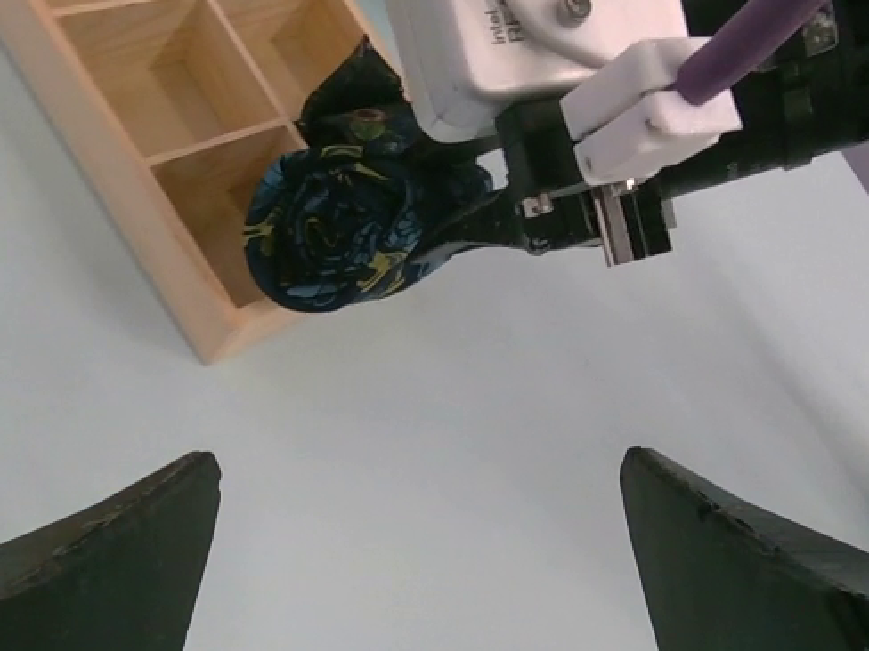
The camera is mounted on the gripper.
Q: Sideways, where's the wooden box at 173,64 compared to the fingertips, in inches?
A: Left 4.5 inches.
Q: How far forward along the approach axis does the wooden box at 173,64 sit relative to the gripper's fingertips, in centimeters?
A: 25.2 centimeters.
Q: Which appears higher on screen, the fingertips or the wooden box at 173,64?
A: The wooden box at 173,64.
